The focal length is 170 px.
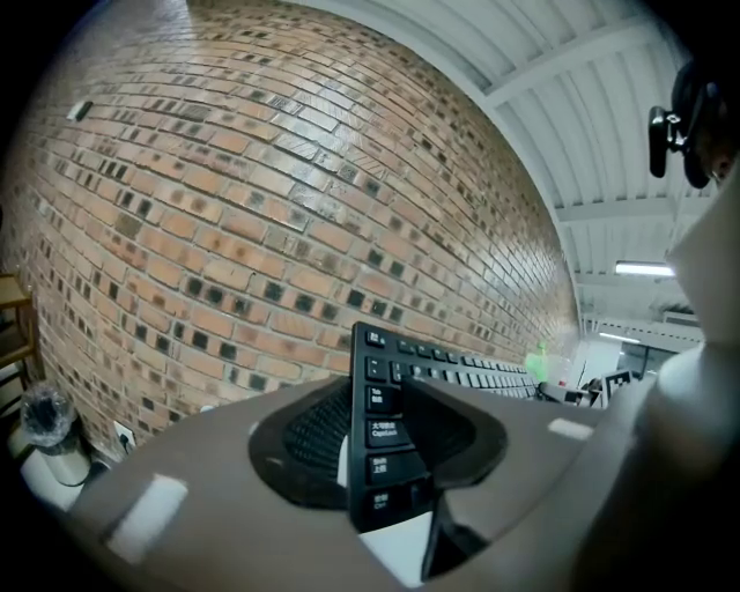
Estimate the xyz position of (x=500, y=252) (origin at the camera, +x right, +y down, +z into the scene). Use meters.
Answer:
(0.600, -0.196, 0.714)

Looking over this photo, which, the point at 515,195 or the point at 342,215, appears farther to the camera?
the point at 515,195

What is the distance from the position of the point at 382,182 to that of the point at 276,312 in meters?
0.46

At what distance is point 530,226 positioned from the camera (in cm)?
86.5

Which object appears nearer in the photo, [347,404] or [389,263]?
[347,404]

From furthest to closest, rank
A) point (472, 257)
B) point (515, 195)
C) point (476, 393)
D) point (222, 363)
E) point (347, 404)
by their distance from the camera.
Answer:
point (515, 195) → point (472, 257) → point (222, 363) → point (347, 404) → point (476, 393)

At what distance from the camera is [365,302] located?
0.47 m

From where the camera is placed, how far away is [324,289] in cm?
42.4

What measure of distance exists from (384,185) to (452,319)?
51.3 centimetres

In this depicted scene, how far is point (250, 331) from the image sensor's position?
36.0 centimetres

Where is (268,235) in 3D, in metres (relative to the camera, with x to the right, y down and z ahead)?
(-0.244, -0.136, 0.358)

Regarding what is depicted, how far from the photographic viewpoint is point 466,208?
597 millimetres

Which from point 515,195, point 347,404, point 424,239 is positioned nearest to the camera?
point 347,404

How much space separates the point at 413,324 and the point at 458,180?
0.58m

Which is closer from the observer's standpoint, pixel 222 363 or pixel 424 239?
pixel 222 363

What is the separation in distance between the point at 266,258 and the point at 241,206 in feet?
0.47

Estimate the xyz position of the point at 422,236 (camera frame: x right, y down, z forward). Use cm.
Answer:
(15.3, -18.1, 52.4)

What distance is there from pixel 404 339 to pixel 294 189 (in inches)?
17.20

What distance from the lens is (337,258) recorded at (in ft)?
1.40

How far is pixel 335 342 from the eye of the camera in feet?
1.47

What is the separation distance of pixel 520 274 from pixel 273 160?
122.5 cm

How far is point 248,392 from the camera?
0.36 m

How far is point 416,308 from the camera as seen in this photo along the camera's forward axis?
0.54m
